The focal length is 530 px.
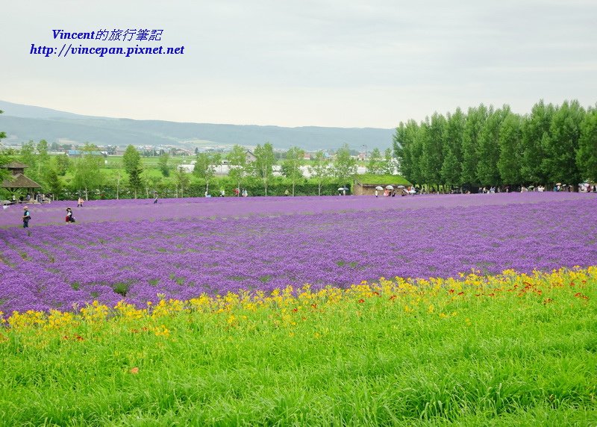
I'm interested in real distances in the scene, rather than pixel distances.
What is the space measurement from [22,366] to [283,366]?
3932 millimetres

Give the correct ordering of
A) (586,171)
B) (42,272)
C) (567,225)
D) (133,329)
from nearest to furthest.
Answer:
(133,329), (42,272), (567,225), (586,171)

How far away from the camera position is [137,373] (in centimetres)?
729

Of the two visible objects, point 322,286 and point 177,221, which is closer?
point 322,286

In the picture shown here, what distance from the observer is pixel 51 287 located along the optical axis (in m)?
16.0

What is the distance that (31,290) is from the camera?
15.8m

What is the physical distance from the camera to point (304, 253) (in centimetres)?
2202

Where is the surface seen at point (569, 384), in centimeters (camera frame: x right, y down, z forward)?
(306, 193, 602)

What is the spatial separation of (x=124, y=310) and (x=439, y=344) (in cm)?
759

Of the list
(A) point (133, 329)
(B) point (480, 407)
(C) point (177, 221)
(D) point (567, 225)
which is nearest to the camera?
(B) point (480, 407)

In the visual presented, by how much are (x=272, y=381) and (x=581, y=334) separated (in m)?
4.70

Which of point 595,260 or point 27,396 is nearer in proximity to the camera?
point 27,396

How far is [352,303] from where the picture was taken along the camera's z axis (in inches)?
463

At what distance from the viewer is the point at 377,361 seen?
709cm

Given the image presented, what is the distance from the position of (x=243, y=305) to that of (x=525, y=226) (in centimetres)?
2144

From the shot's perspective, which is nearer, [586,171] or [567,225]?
[567,225]

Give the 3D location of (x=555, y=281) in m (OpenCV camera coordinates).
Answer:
(6.24, 1.64, 12.96)

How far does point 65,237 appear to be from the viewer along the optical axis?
30.2m

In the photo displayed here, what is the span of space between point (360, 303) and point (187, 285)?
6403 millimetres

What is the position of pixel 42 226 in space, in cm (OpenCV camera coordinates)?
(-1731, 88, 3619)

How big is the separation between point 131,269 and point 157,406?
44.7 feet

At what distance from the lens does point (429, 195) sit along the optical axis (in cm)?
7394

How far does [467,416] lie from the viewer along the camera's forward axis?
17.8ft
